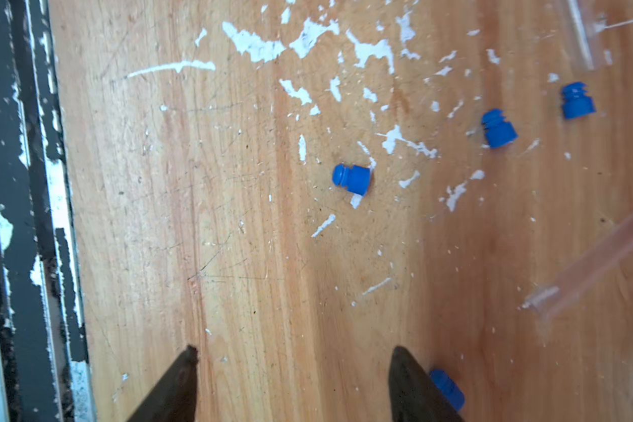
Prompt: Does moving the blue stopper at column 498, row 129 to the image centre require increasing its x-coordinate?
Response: no

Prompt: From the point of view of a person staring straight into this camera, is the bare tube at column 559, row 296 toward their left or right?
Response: left

